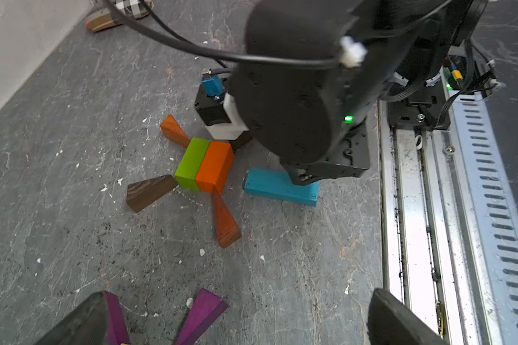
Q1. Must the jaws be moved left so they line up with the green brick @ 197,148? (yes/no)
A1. Yes.

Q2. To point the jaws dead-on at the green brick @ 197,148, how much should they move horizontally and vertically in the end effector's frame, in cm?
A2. 5.5 centimeters to the left, then 8.4 centimeters down.

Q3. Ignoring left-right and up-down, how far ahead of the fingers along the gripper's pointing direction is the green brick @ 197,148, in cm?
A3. Around 28.2 centimeters.

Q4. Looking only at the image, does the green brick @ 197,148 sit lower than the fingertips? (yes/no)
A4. No.

